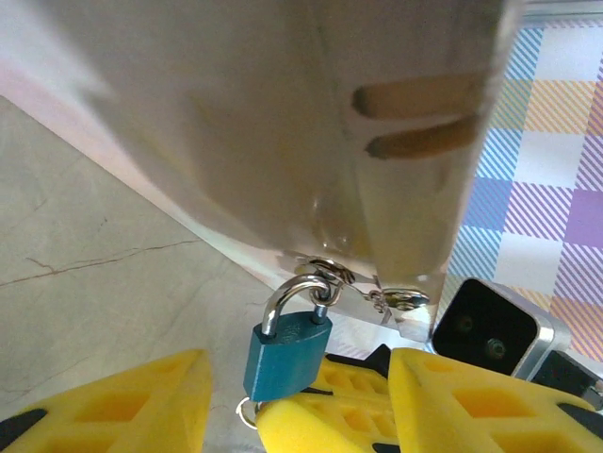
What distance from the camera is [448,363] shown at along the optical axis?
0.079 meters

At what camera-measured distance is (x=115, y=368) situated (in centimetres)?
11.2

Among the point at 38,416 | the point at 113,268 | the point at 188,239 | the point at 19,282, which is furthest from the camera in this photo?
the point at 188,239

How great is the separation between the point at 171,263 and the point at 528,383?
0.105 metres

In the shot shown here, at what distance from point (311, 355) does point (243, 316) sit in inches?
2.90

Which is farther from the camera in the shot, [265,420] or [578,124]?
[578,124]

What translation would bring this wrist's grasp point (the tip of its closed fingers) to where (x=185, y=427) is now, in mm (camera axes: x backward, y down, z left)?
(19, 5, 23)

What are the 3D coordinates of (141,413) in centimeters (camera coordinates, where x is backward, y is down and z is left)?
(-6.2, 3.2, 2.6)

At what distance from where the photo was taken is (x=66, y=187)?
8.7 cm

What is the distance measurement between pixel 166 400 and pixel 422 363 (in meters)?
0.052

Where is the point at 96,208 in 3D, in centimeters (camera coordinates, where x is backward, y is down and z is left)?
(-9.6, -0.5, 5.2)

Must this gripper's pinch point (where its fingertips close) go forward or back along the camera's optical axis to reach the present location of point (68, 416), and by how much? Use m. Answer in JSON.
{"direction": "back", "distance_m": 0.031}

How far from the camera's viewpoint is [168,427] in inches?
2.56

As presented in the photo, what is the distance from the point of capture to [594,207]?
58.1cm

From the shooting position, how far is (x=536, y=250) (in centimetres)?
60.6

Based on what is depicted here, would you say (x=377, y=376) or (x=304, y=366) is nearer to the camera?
(x=304, y=366)

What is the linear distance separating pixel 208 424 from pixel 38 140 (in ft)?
0.467

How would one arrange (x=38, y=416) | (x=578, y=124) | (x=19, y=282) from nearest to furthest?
1. (x=38, y=416)
2. (x=19, y=282)
3. (x=578, y=124)

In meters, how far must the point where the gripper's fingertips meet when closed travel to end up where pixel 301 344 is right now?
0.015

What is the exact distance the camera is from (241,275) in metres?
0.171

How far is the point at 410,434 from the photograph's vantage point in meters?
0.078

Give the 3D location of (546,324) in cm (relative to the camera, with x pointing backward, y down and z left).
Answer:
(-14.6, 3.8, -10.0)

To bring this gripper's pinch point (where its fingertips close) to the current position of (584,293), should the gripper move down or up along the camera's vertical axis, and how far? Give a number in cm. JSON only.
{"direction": "down", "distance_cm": 6.8}

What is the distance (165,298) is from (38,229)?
0.051 metres

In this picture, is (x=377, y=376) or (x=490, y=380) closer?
(x=490, y=380)

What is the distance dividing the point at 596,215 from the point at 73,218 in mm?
722

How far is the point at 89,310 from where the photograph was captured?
10.0 cm
